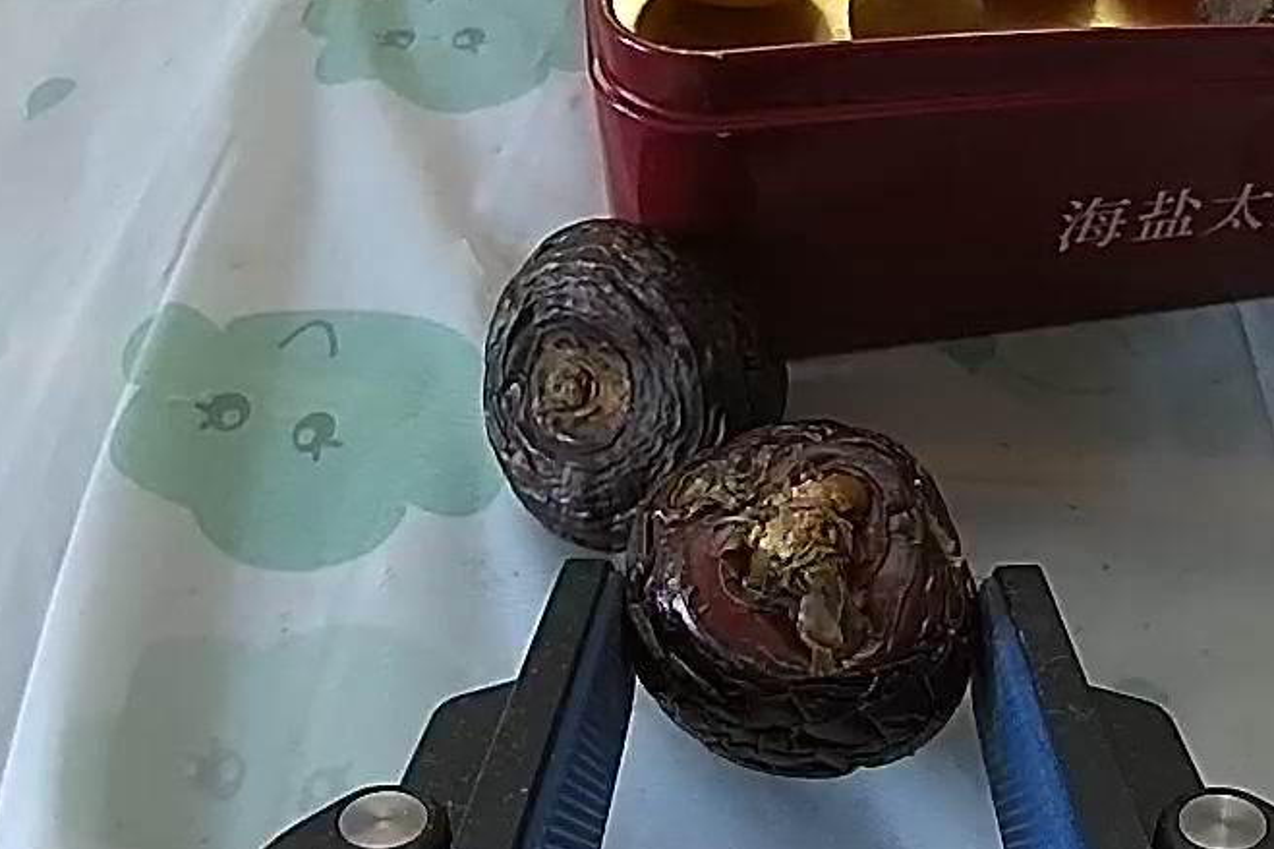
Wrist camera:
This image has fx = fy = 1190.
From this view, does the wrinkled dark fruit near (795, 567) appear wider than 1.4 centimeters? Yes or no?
yes
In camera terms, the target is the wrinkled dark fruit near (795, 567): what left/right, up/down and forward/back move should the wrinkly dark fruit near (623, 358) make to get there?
1.9 centimeters right, 1.8 centimeters down, 2.5 centimeters back
